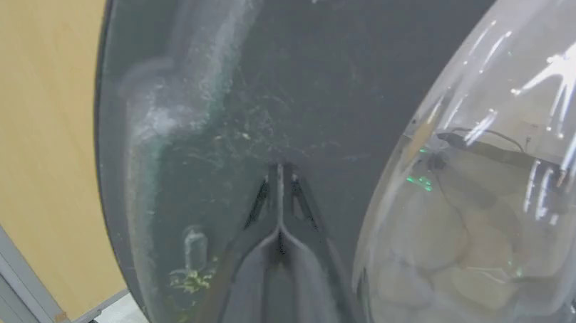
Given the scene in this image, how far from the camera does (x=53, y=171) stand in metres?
0.52

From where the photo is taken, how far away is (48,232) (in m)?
0.55

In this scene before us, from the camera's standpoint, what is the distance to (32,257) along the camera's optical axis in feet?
1.81

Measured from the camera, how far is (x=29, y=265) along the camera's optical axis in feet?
1.81

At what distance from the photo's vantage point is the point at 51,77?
18.40 inches

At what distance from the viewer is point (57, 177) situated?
526 mm

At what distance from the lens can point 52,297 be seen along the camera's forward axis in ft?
1.96

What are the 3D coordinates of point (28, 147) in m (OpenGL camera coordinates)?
(-0.369, 0.020, -0.488)

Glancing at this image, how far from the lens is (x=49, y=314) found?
0.60 m

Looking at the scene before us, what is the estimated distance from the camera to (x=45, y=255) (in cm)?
56.3
